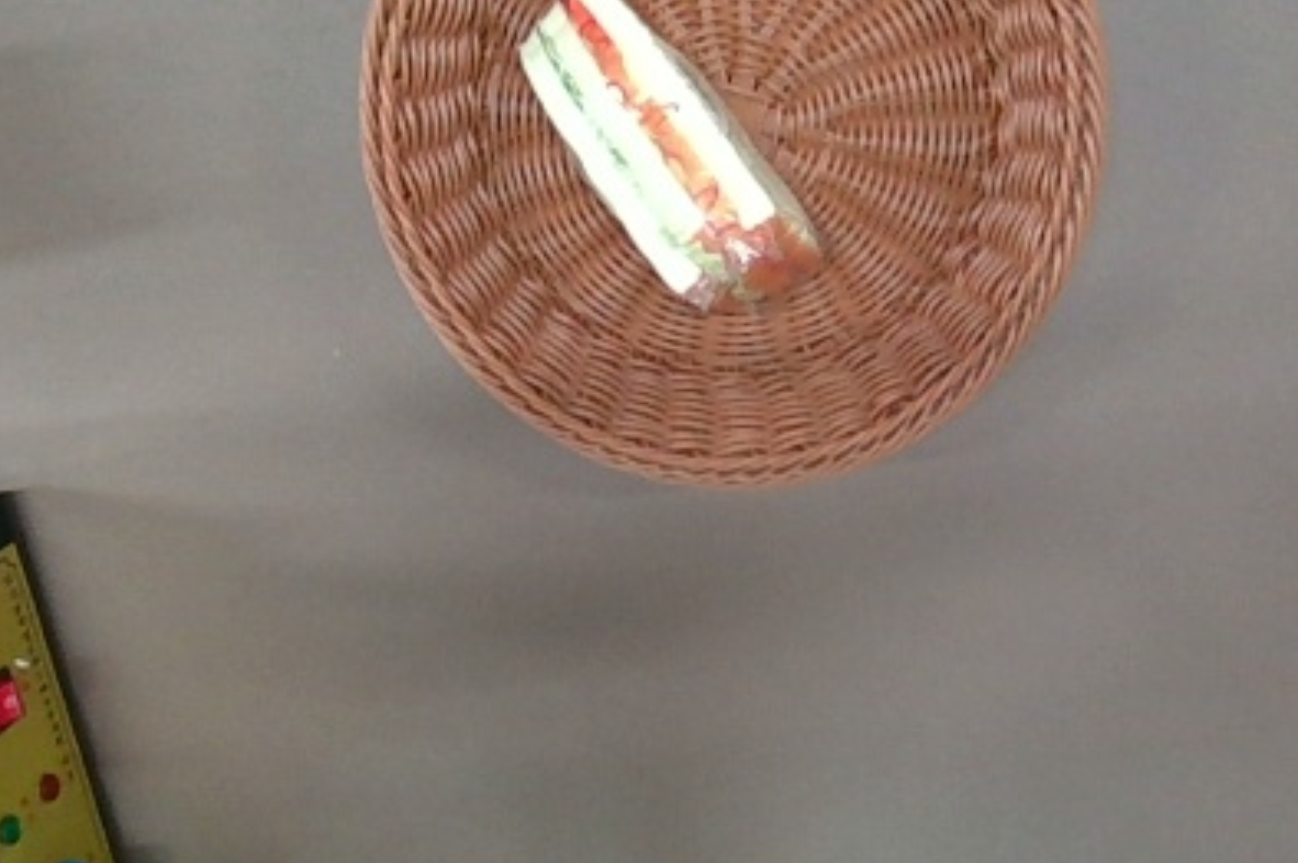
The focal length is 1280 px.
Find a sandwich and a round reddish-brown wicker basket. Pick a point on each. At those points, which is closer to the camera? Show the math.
Sandwich: pixel (663, 143), depth: about 46.1 cm
Round reddish-brown wicker basket: pixel (950, 258), depth: about 55.3 cm
Depths: 46.1 < 55.3
Answer: sandwich
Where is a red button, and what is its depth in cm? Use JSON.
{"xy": [1, 703], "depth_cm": 58.9}
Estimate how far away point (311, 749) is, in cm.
66.1
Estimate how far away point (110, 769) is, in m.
0.67
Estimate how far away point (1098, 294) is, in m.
0.58
